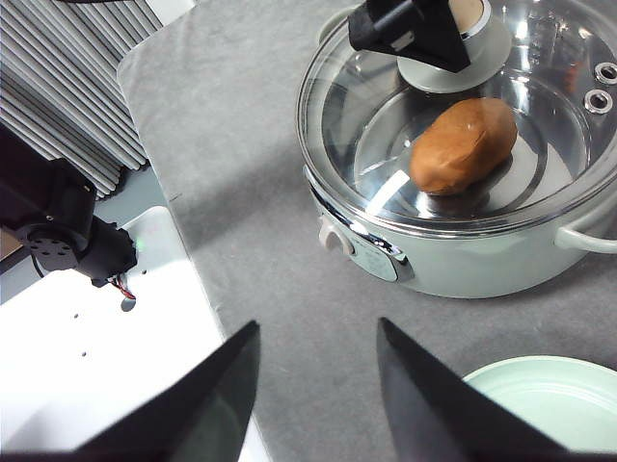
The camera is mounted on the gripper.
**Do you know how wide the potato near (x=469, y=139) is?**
Roughly 61 mm.

